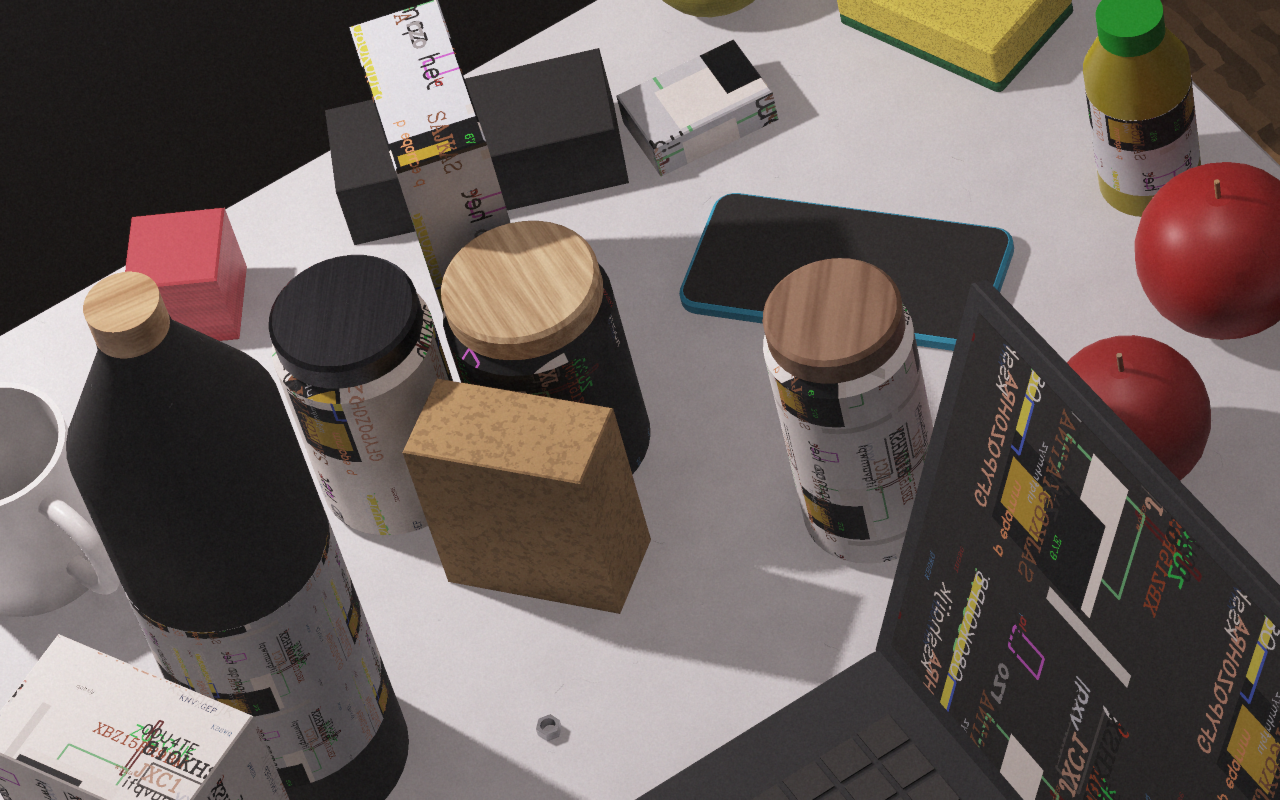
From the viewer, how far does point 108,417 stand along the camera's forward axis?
1.675 m

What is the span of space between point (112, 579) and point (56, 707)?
0.206 metres

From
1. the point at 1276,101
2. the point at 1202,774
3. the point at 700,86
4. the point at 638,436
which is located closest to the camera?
the point at 1202,774

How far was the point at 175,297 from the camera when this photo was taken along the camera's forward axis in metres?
2.025

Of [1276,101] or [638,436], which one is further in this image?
[1276,101]

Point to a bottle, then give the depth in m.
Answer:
[229, 544], 1.706 m

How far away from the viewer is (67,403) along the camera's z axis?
2.043m

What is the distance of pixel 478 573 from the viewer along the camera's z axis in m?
1.922

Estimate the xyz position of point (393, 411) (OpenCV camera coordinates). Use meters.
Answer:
(-0.107, 0.005, 1.889)

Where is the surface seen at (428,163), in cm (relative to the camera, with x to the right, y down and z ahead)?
(-9.1, -10.2, 187.1)

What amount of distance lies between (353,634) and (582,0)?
742 mm

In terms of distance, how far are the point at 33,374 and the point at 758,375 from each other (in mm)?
351

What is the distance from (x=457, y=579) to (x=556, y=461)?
11.2 centimetres

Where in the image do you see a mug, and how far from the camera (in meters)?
(44,513), 1.915 meters

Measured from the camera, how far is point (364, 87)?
2416 millimetres

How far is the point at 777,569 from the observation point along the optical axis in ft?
6.264

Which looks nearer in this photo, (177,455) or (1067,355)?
(177,455)

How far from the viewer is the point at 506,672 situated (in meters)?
1.900

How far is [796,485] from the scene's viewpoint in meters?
1.888
